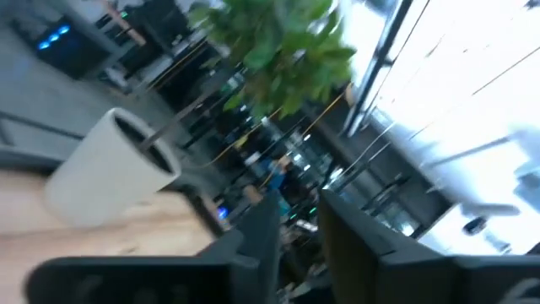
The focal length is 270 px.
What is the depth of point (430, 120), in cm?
386.8
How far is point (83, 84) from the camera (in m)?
3.30
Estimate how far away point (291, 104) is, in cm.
40.1
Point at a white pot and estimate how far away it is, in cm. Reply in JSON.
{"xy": [107, 176], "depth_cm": 35.4}
